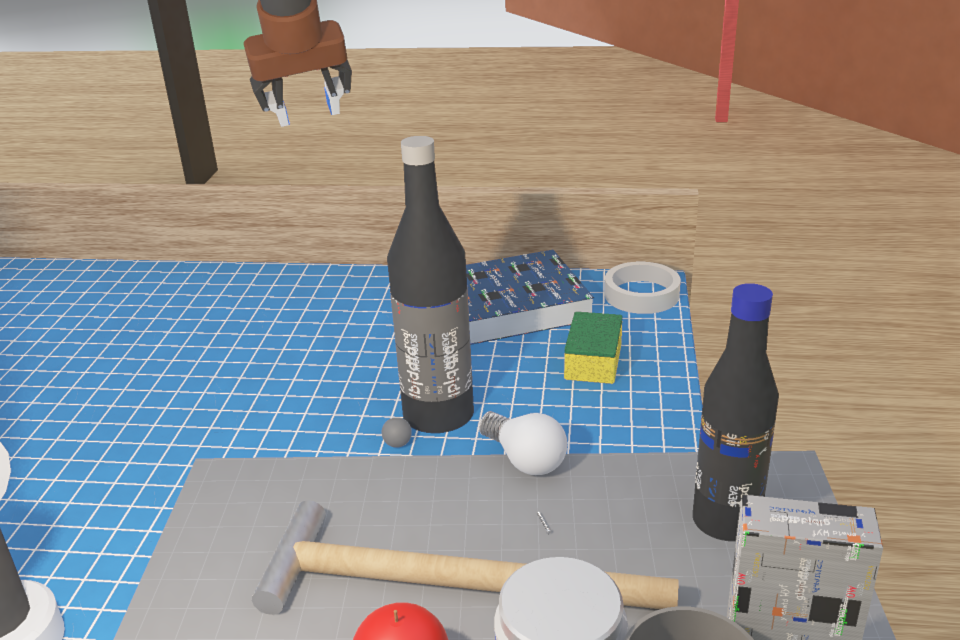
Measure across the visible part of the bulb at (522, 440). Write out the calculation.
Actual size ≈ 5.0 cm
Edges: (521, 470), (523, 416)
Size in pixels = sqrt((523 - 521)^2 + (470 - 416)^2) = 54 px
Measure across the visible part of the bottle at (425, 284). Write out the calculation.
Actual size ≈ 7.3 cm
Edges: (390, 286), (466, 282)
Size in pixels = sqrt((466 - 390)^2 + (286 - 282)^2) = 76 px
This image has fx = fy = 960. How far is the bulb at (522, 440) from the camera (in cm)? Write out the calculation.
Depth = focal length * actual size / size in pixels = 960 * 5.0 / 54 = 88.9 cm
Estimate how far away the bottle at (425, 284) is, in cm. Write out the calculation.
Depth = focal length * actual size / size in pixels = 960 * 7.3 / 76 = 92.2 cm
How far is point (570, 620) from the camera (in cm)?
61.0
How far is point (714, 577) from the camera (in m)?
0.801
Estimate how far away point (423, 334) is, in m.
0.928
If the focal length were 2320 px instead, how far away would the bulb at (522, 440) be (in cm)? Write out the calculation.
Depth = focal length * actual size / size in pixels = 2320 * 5.0 / 54 = 214.8 cm
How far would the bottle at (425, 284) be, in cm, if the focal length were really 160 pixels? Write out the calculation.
Depth = focal length * actual size / size in pixels = 160 * 7.3 / 76 = 15.4 cm
